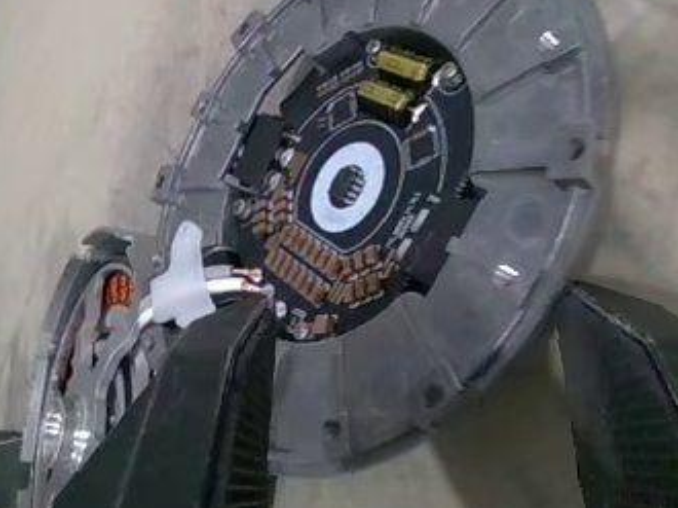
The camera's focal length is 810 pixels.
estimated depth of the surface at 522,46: 11 centimetres
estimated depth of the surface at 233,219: 15 centimetres
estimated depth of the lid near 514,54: 11 centimetres
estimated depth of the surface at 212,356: 8 centimetres
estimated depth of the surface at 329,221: 14 centimetres
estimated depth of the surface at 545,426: 10 centimetres
